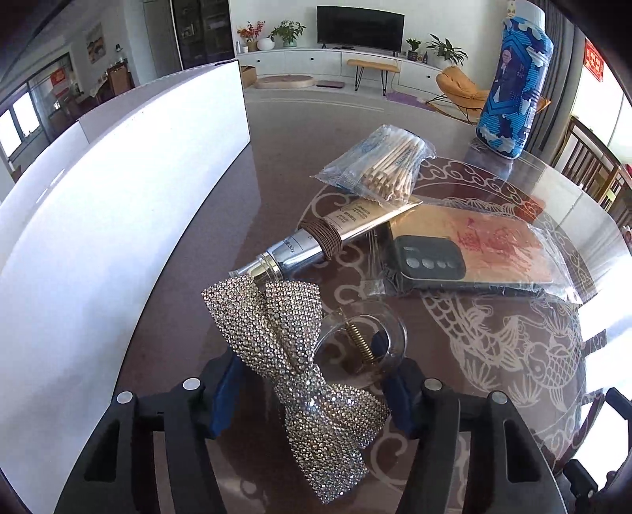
- Measure how far point column 244, row 80 and point column 272, row 249 are from each other. Give it in cm. Use a full sentence.
- In the real scene, point column 244, row 80 and point column 272, row 249 are separated by 273.2 centimetres, point to point.
- Tell me the distance between the camera and point column 403, row 176. Give it in cm. Use a full sentence.
- The distance from the camera to point column 403, row 176 comes out to 16.3 centimetres.
- Please give distance of point column 403, row 176 from point column 395, row 261. Give it in cm. Use a full sentence.
- As the crow flies, point column 403, row 176 to point column 395, row 261 is 7.1 centimetres.
- Find the distance between point column 272, row 249 and the camera. Give it in cm. Use a full sentence.
- The image puts point column 272, row 249 at a depth of 13.0 centimetres.
- How far back is point column 394, row 188 relative to point column 414, row 373, as seen by the camera? Give it in cm. Use a full sentence.
- The depth of point column 394, row 188 minus the depth of point column 414, row 373 comes out to 7.4 centimetres.
- Could you tell me how far apart point column 414, row 373 and point column 394, row 188 really are? Give it in cm. Use a full sentence.
- The 3D distance between point column 414, row 373 and point column 394, row 188 comes to 12.4 centimetres.
